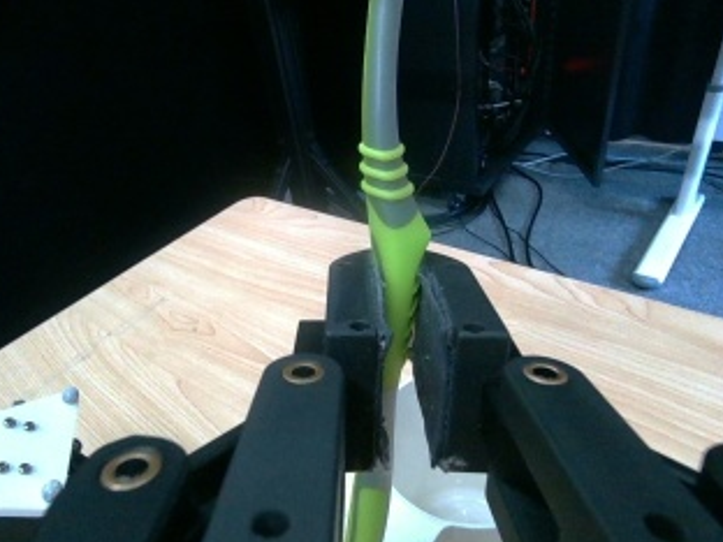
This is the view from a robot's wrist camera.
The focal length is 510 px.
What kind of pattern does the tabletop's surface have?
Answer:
Light wood grain
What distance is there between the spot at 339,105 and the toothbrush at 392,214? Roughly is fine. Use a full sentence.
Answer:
Measured in 3D, the distance from the spot at 339,105 to the toothbrush at 392,214 is 154 centimeters.
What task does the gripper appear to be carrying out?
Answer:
It seems to be moving a toothbrush into or out of a white container.
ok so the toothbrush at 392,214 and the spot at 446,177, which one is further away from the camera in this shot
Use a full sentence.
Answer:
Of the toothbrush at 392,214 and the spot at 446,177, the more remote from the camera is the spot at 446,177.
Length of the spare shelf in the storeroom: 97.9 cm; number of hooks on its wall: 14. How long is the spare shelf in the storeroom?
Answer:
97.9 cm
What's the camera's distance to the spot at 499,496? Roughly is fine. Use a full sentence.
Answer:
The spot at 499,496 lies at roughly 7 centimeters from the camera.
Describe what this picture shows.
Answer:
A black gripper holds a green and grey toothbrush upright above a white container on a wooden table, with cables and a carpeted floor in the background.
